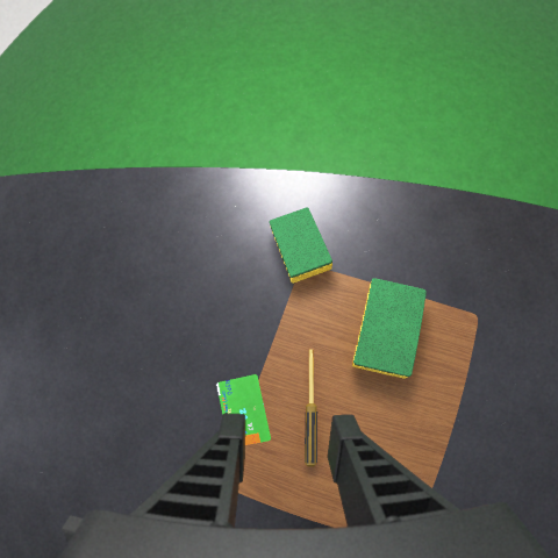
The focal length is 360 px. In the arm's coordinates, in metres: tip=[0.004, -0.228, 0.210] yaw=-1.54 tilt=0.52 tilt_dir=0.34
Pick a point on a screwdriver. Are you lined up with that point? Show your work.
Screwdriver: pixel (310, 421)
Where the gripper would land: (312, 417)
Gap right in the picture ≈ -0.001 m
Gap up in the picture ≈ -0.005 m
Picture right, in the arm's axes = (cos(yaw), sin(yaw)) = (cos(-1.54), sin(-1.54)) = (0.031, -1.000)
Picture up, in the arm's axes = (-sin(yaw), cos(yaw)) = (1.000, 0.031)
Move = gap right · picture right + gap up · picture up = -0.001 · (0.031, -1.000) + (-0.005) · (1.000, 0.031) = (-0.005, 0.001) m
New position = tip + move = (0.004, -0.228) + (-0.005, 0.001) = (-0.001, -0.227) m
Length of the move = √((-0.005)² + 0.001²) = 0.005 m
Lined up (within 0.02 m)? 0.005 < 0.02, so yes
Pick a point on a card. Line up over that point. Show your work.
Card: pixel (248, 403)
Where the gripper would land: (312, 417)
Gap right in the picture ≈ -0.081 m
Gap up in the picture ≈ 0.014 m
Picture right, in the arm's axes = (cos(yaw), sin(yaw)) = (cos(-1.54), sin(-1.54)) = (0.031, -1.000)
Picture up, in the arm's axes = (-sin(yaw), cos(yaw)) = (1.000, 0.031)
Move = gap right · picture right + gap up · picture up = -0.081 · (0.031, -1.000) + 0.014 · (1.000, 0.031) = (0.011, 0.081) m
New position = tip + move = (0.004, -0.228) + (0.011, 0.081) = (0.015, -0.147) m
Length of the move = √(0.011² + 0.081²) = 0.082 m
Lined up before moving (within 0.02 m)? 0.082 ≥ 0.02, so no
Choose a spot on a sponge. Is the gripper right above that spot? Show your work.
Sponge: pixel (390, 328)
Where the gripper would land: (312, 417)
Gap right in the picture ≈ 0.093 m
Gap up in the picture ≈ 0.103 m
Picture right, in the arm's axes = (cos(yaw), sin(yaw)) = (cos(-1.54), sin(-1.54)) = (0.031, -1.000)
Picture up, in the arm's axes = (-sin(yaw), cos(yaw)) = (1.000, 0.031)
Move = gap right · picture right + gap up · picture up = 0.093 · (0.031, -1.000) + 0.103 · (1.000, 0.031) = (0.106, -0.090) m
New position = tip + move = (0.004, -0.228) + (0.106, -0.090) = (0.110, -0.318) m
Length of the move = √(0.106² + (-0.090)²) = 0.139 m
Lined up (within 0.02 m)? 0.139 ≥ 0.02, so no
